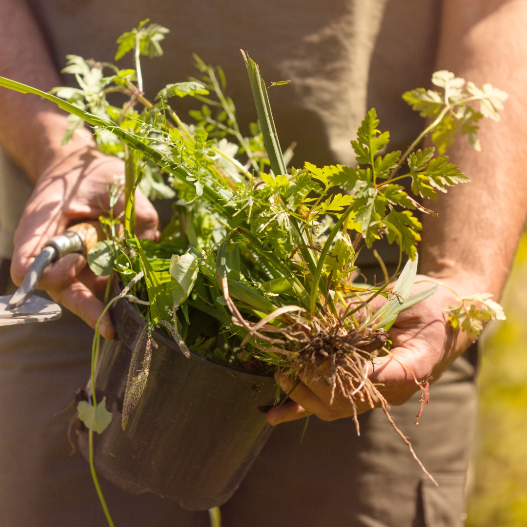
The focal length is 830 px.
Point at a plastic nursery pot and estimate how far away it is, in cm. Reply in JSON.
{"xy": [178, 420], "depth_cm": 67.7}
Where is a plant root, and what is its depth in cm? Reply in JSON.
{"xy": [347, 370], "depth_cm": 60.7}
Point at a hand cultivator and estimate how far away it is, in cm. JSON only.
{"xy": [20, 298], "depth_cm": 65.0}
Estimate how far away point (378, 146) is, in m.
0.606
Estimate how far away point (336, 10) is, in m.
0.884
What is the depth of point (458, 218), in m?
0.807
